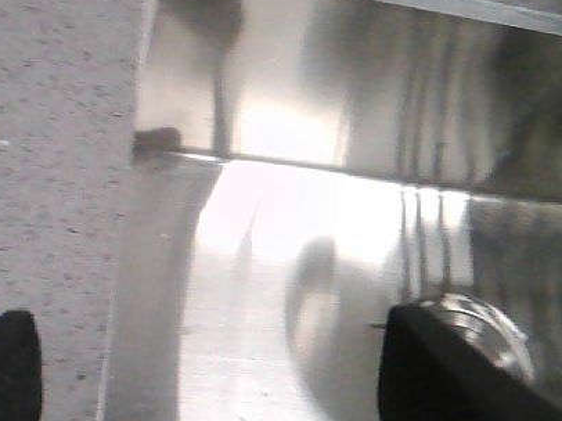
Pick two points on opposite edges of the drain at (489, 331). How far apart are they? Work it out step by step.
True span: about 8.9 cm
Edges: (444, 295), (532, 366)
Span in pixels = sqrt((532 - 444)^2 + (366 - 295)^2) = 113 px
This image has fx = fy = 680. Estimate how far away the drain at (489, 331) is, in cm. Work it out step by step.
Distance = focal length * true span / span in pixels = 680 * 8.9 / 113 = 53.6 cm
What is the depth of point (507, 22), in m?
0.431
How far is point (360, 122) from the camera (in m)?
0.515
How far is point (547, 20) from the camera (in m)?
0.432
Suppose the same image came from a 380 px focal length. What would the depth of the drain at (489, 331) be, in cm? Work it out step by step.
Distance = focal length * true span / span in pixels = 380 * 8.9 / 113 = 29.9 cm
